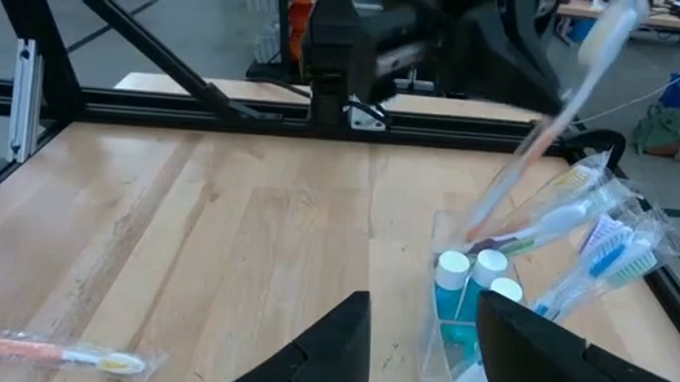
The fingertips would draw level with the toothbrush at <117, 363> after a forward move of 16 centimeters.
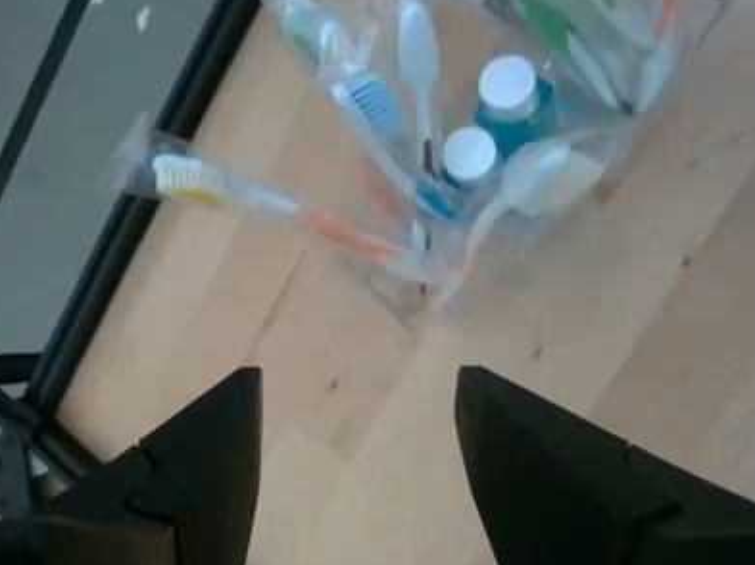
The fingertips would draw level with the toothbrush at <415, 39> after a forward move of 13 centimeters.
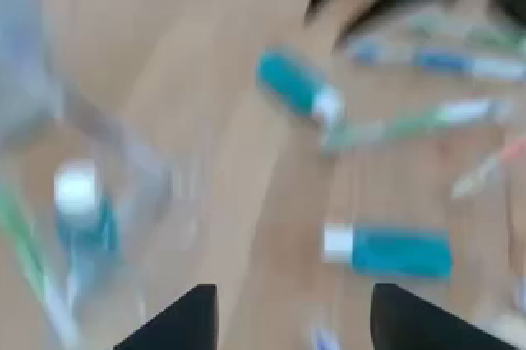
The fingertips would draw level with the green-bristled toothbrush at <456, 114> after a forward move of 38 centimeters.
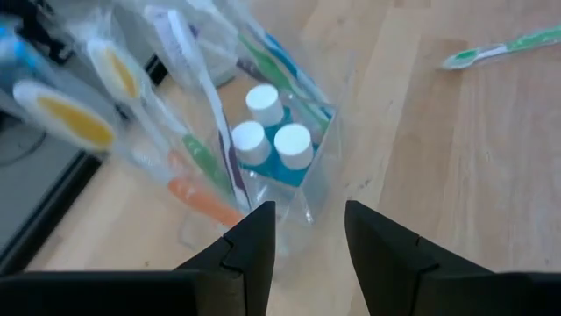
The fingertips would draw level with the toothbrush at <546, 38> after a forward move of 20 centimeters.
